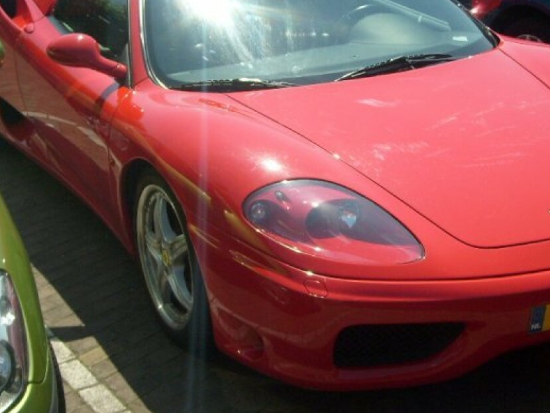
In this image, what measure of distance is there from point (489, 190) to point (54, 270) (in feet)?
6.83

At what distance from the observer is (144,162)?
12.7 ft

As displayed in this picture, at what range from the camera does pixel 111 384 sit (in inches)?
146

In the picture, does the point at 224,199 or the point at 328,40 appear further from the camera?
the point at 328,40

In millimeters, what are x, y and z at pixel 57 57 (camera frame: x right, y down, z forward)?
(-828, -568, 4233)

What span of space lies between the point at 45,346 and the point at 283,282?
0.69m

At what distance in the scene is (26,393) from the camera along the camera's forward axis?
2.63 meters

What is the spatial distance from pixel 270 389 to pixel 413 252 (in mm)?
797

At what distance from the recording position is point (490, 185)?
3370 mm

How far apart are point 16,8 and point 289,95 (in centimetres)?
213

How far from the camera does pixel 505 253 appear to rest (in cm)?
315

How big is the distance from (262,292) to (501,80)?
143 cm

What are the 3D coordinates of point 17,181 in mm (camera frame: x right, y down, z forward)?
(-1331, -131, 5778)

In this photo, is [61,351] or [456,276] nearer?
[456,276]

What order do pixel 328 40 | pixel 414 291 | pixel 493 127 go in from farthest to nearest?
pixel 328 40 > pixel 493 127 > pixel 414 291

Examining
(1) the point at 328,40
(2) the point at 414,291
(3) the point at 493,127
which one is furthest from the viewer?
(1) the point at 328,40

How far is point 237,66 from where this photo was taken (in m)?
4.14

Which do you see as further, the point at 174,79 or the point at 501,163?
the point at 174,79

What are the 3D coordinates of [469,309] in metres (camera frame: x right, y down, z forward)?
(0.54, 0.29, 3.06)

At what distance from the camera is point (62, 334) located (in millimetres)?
4072

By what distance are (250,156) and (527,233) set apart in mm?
877

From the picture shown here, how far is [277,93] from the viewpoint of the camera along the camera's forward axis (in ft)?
12.8

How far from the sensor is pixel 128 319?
13.7 feet
